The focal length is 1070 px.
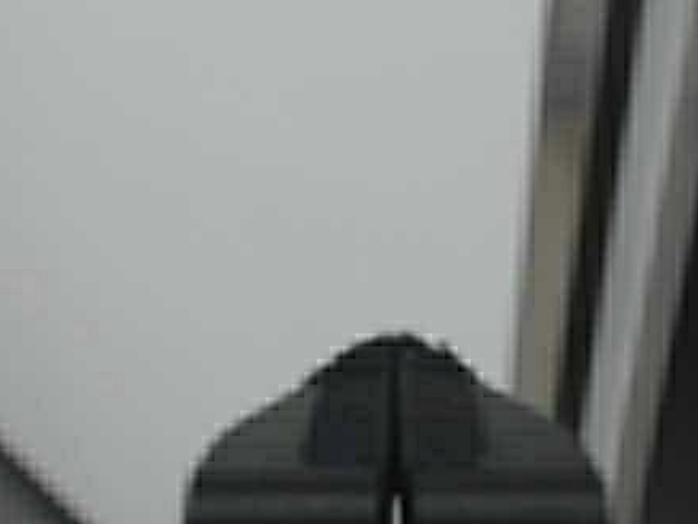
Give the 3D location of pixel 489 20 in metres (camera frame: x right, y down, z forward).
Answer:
(0.054, -0.092, 0.410)

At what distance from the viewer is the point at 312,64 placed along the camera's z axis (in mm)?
502

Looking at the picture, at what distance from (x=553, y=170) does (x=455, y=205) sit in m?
0.072

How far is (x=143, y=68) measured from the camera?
61.9cm

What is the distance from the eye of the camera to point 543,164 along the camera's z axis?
40.0 cm

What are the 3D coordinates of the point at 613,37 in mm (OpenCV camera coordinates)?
(90, -76, 360)

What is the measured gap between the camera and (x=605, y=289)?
419 millimetres

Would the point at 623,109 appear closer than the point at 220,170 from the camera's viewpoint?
Yes

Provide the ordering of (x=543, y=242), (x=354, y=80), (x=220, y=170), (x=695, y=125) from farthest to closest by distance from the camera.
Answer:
(x=220, y=170) > (x=354, y=80) > (x=543, y=242) > (x=695, y=125)

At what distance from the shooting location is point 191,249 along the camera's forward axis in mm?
642

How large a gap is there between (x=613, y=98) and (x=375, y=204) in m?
0.156

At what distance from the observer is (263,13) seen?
1.695ft

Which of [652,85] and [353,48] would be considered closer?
[652,85]

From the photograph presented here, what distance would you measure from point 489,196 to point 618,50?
0.319 ft

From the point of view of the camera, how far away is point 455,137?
44.7 cm

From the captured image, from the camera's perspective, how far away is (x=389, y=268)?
0.511 m

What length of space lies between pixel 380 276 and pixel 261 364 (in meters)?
0.141

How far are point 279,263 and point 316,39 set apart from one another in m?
0.134

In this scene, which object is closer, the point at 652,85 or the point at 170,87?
the point at 652,85

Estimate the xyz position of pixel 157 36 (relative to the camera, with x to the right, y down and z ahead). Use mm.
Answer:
(-104, -123, 595)

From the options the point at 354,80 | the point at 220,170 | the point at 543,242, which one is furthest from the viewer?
the point at 220,170

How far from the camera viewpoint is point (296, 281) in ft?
1.879

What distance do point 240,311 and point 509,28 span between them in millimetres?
280
